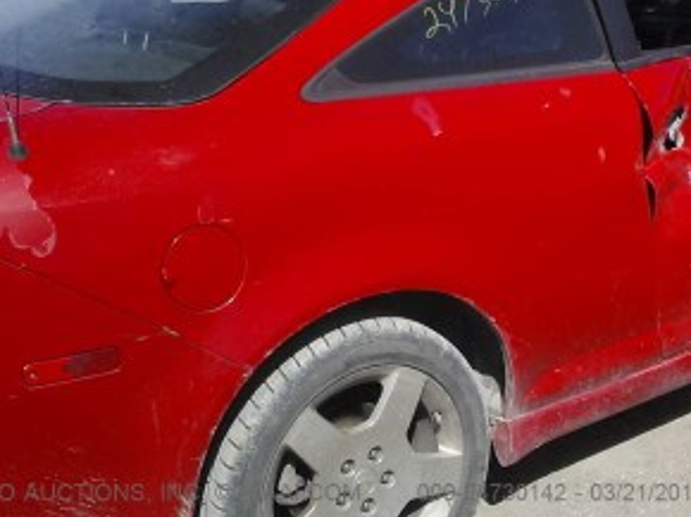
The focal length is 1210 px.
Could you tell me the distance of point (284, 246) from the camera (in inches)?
94.3

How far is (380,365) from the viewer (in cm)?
259

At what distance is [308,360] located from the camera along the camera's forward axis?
2477 mm

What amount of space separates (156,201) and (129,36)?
0.61m

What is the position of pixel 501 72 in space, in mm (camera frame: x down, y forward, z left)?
(-424, 2732, -356)

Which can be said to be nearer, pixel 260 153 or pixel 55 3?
pixel 260 153

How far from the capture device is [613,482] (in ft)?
10.8

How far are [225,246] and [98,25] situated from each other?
80cm

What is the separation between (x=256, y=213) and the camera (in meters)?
2.36

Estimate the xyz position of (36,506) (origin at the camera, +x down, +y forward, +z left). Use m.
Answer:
(0.46, 2.33, 0.58)

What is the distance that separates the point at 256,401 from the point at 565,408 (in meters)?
0.91

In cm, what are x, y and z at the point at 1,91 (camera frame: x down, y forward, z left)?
(-35, 254, 72)

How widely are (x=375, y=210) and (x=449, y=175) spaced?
0.21 metres

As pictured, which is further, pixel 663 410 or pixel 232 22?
pixel 663 410

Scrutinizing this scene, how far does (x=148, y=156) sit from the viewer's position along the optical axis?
7.54 ft

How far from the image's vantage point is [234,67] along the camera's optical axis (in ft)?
8.11

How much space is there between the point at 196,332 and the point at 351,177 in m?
0.45

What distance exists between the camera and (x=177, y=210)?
2290 mm

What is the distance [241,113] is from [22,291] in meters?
0.55

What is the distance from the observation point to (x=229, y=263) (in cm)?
235

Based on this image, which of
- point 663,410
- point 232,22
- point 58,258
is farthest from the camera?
point 663,410

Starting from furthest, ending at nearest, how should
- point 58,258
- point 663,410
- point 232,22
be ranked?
1. point 663,410
2. point 232,22
3. point 58,258
